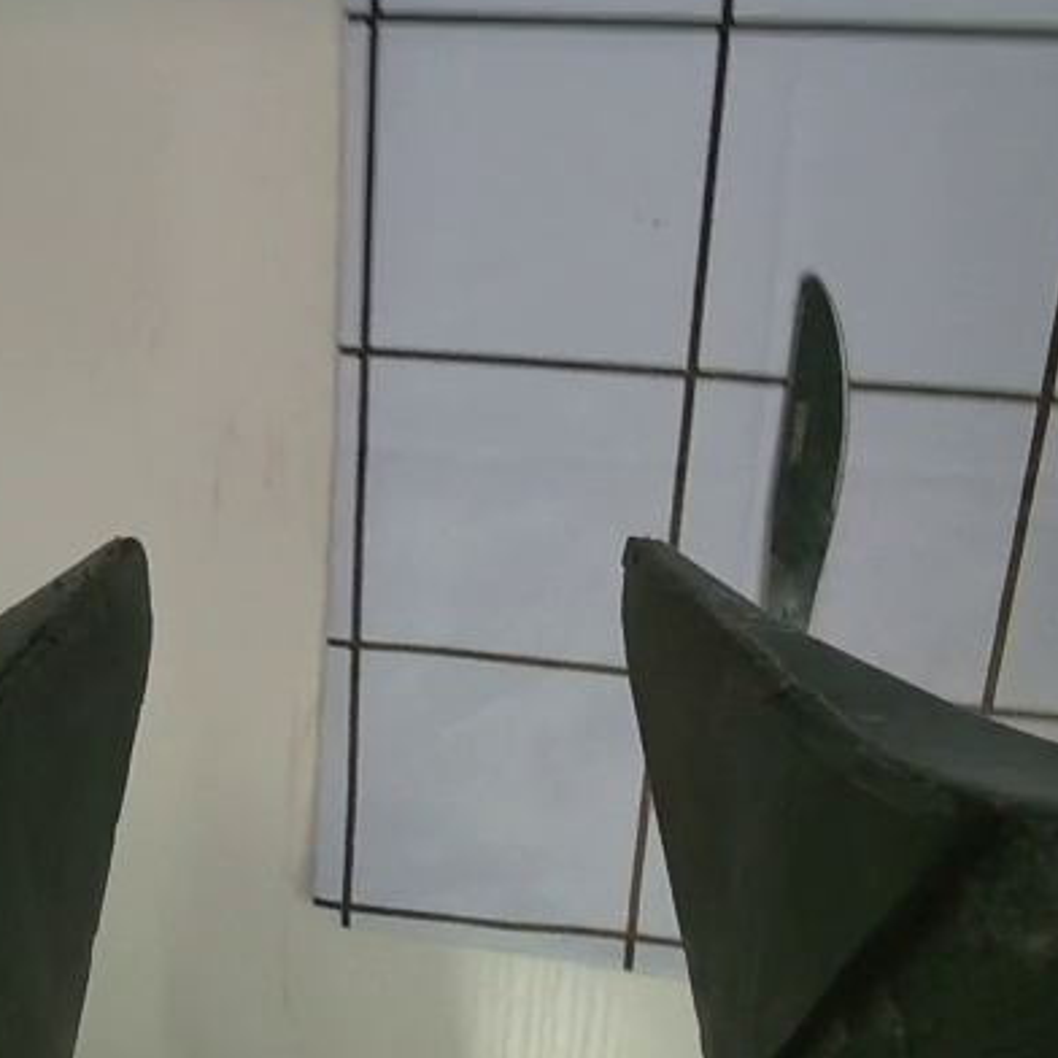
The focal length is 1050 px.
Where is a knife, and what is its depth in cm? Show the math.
Pixel: (813, 419)
Endpoints: (777, 447), (844, 456)
Size in the image = sqrt((844 - 777)**2 + (456 - 447)**2) = 68 px
Actual size ~ 1.6 cm
Depth = focal length * actual size / size in the image = 1050 * 1.6 / 68 = 24.7 cm
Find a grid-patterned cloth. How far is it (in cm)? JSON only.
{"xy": [689, 55], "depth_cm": 24.6}
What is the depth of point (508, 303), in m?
0.27
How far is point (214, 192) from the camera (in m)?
0.27
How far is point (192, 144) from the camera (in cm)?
27.2
